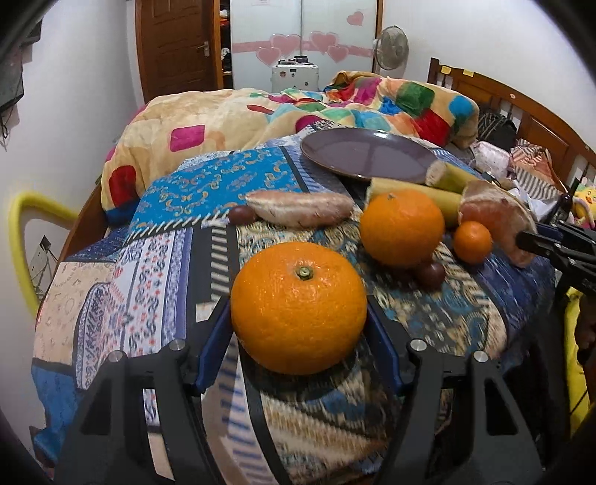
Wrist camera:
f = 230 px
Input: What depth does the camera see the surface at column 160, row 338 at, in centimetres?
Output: 11.8 cm
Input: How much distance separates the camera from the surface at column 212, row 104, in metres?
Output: 0.646 m
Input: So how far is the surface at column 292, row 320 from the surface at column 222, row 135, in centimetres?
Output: 51.3 cm
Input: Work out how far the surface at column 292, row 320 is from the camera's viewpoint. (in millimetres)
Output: 78 mm
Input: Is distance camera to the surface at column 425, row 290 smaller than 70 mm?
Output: no
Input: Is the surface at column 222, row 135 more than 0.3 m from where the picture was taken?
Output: yes
